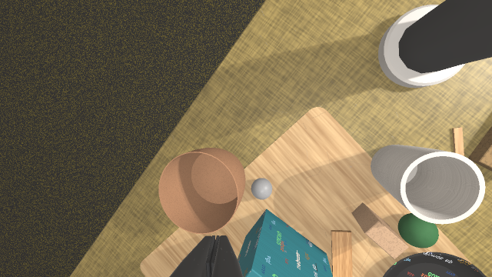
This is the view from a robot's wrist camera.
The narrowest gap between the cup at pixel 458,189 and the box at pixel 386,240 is 30 mm.
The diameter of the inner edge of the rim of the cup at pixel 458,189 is 58 mm.
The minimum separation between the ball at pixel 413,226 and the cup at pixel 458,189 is 28 mm.
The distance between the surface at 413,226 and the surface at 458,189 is 72 mm.
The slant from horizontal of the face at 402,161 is 88 deg.
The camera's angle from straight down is 12 deg.
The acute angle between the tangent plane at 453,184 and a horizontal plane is 88 deg.
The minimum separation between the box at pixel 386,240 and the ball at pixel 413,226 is 6 mm.
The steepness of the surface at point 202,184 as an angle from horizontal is 0 deg.
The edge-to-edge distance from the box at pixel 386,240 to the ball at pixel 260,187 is 110 mm.
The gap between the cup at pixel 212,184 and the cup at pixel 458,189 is 157 mm.
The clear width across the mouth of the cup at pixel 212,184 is 96 mm.
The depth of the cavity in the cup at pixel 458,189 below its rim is 88 mm.
